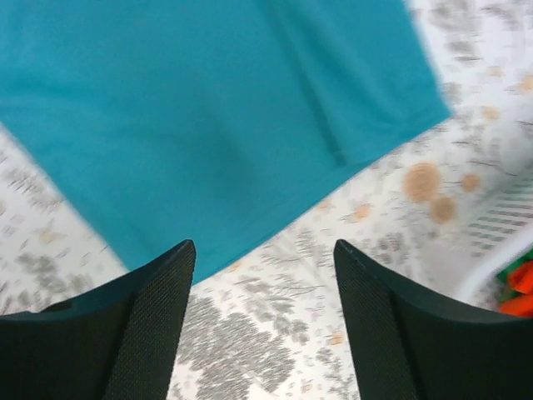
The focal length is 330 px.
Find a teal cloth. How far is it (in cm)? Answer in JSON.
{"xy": [198, 120], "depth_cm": 26.8}
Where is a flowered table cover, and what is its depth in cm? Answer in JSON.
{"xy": [267, 314], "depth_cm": 32.7}
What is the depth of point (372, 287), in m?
0.094
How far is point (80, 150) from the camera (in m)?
0.258
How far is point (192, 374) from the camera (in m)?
0.330
